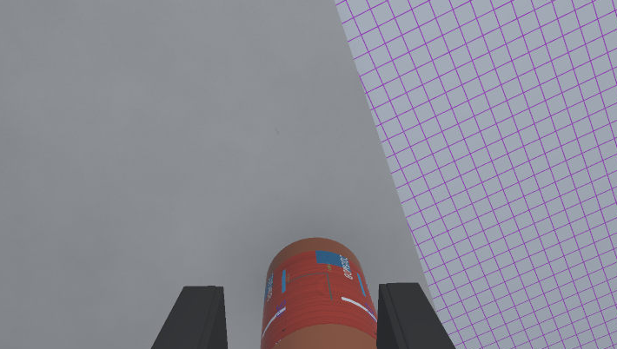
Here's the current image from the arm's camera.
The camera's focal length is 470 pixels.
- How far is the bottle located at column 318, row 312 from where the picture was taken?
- Close to 17.7 centimetres.
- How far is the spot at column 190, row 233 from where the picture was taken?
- Close to 23.7 centimetres.
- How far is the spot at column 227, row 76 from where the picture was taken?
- Close to 21.5 centimetres.
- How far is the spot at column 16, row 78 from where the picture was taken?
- Close to 21.1 centimetres.
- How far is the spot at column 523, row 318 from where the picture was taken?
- Close to 26.2 centimetres.
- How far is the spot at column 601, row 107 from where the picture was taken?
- Close to 22.9 centimetres.
